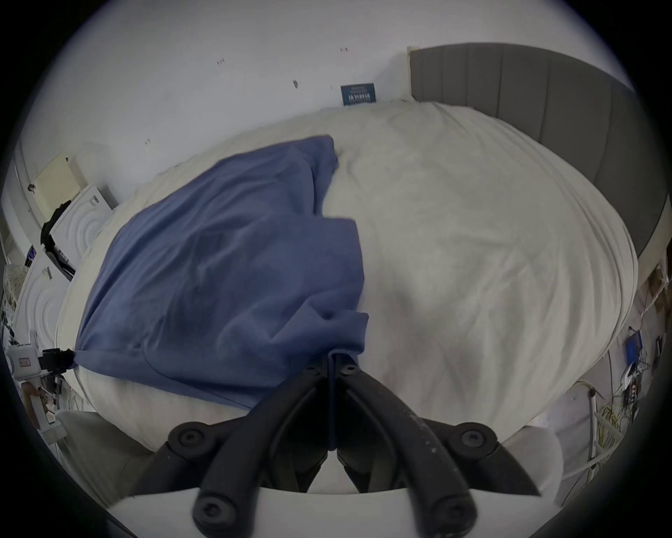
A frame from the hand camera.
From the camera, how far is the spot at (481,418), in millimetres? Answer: 76 mm
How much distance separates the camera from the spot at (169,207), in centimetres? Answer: 28.5 cm
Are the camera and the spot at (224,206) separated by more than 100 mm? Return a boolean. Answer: True
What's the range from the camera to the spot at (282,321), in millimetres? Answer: 134 mm
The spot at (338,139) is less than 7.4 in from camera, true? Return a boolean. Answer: False
